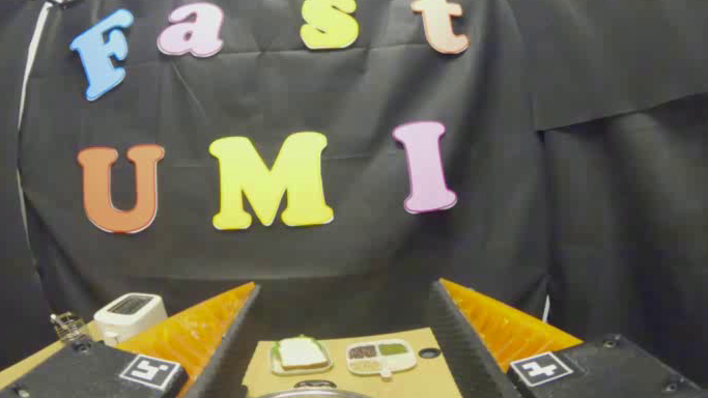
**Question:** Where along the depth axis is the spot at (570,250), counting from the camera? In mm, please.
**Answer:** 901 millimeters

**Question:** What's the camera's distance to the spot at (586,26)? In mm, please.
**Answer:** 713 millimeters

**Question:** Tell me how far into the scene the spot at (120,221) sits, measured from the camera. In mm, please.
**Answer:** 847 millimeters

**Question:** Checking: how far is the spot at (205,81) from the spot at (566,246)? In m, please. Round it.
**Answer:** 1.31 meters

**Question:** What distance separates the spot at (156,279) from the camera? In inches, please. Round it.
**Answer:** 35 inches

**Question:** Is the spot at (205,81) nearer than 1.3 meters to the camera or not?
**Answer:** Yes

